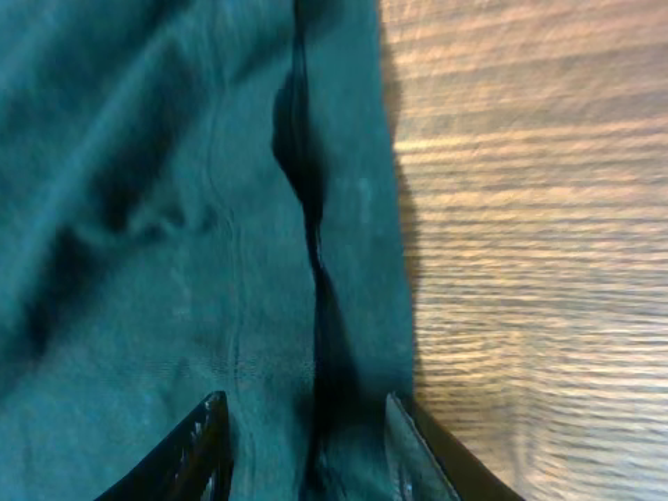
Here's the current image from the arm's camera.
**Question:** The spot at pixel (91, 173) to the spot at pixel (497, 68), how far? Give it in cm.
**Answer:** 11.1 cm

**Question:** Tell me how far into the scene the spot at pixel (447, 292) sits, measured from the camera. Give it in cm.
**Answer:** 10.5 cm

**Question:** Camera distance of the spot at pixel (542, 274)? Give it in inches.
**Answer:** 3.9 in

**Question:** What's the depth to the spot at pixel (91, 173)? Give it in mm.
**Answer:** 127 mm

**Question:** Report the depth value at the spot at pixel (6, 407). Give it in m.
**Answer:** 0.144 m

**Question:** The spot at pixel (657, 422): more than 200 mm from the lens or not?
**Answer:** nope

